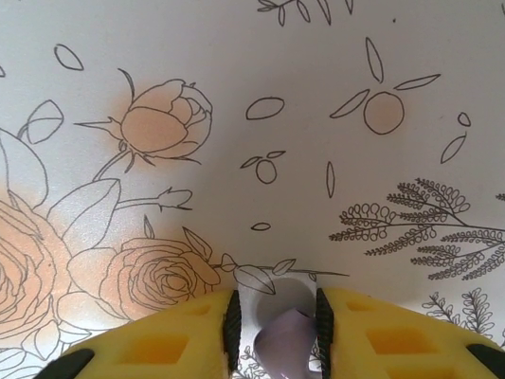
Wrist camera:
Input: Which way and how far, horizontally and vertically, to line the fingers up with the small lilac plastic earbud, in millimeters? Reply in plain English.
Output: 1 mm to the right and 7 mm down in the end effector's frame.
